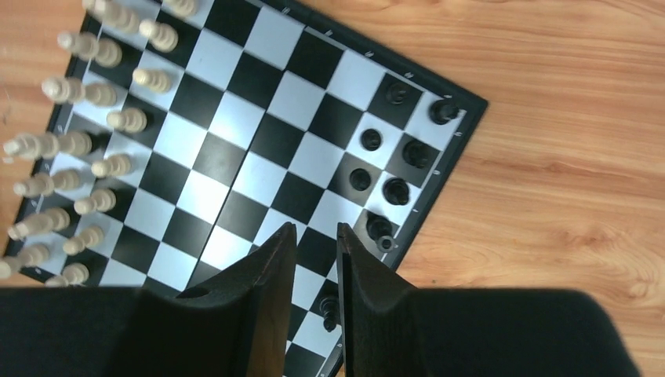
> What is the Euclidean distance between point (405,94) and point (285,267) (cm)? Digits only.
16.8
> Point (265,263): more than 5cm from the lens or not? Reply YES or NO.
YES
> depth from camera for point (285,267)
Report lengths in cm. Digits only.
11.2
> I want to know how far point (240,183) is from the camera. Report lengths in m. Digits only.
0.252
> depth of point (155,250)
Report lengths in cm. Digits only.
26.2
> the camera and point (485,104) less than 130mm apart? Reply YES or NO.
NO
